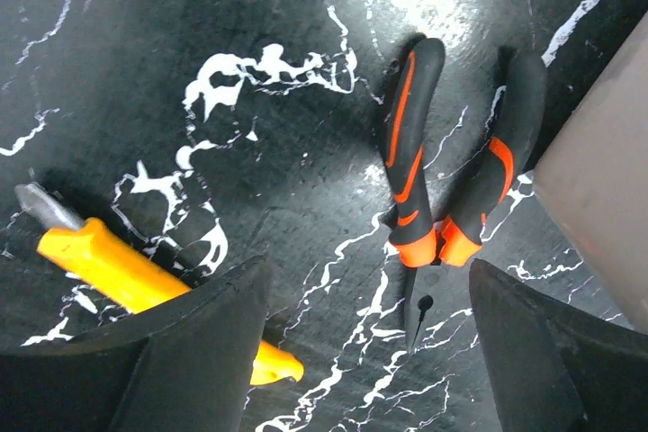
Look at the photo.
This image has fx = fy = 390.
Query: Need the left-right offset of the tool handle at (520, 116) wrt the fingertips.
Options: 5.9 cm left | 5.9 cm right
Result: 5.9 cm right
Query: How much farther forward along the gripper's axis is the tool handle at (520, 116) than the fingertips?
Options: 2.8 cm | 7.5 cm | 4.6 cm
Result: 4.6 cm
